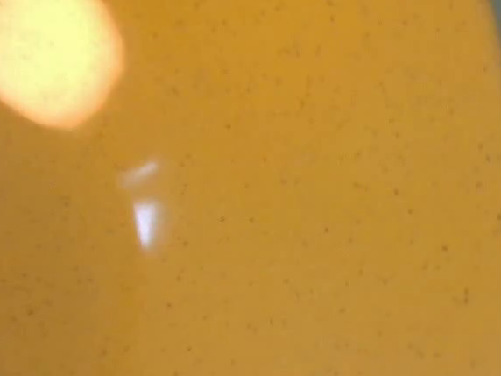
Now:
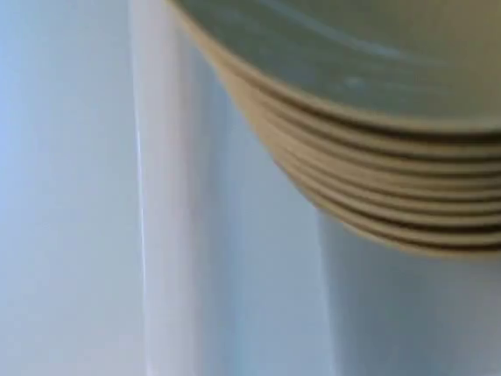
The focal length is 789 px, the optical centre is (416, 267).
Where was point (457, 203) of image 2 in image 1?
out of view
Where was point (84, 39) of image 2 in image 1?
out of view
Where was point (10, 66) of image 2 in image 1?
out of view
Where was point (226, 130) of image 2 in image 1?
out of view
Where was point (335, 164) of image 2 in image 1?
out of view
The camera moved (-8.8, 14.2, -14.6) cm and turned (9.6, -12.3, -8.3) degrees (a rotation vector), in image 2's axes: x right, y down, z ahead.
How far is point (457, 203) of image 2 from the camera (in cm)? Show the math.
Same point in image 1: out of view, so can't triangulate
Depth ≈ 28.1 cm
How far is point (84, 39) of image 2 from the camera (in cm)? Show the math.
Same point in image 1: out of view, so can't triangulate
Depth ≈ 52.0 cm
